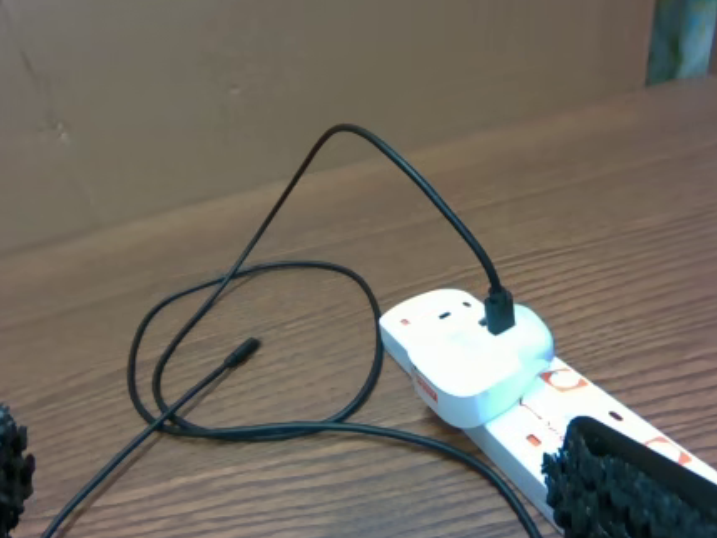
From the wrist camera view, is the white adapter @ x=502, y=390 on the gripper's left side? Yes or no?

No.

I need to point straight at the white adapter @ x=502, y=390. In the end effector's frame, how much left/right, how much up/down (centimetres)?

right by 9.4 and down by 9.8

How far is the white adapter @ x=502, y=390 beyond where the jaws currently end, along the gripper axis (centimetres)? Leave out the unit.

13.2

